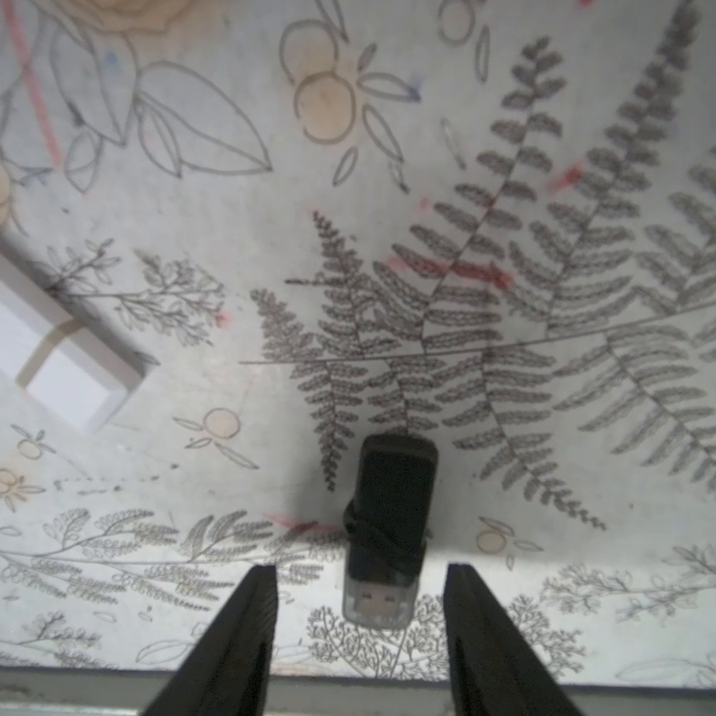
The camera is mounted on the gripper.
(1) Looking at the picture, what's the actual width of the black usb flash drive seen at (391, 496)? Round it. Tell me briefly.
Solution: 2 centimetres
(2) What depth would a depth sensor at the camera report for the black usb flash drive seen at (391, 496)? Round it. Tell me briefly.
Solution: The depth is 9 centimetres.
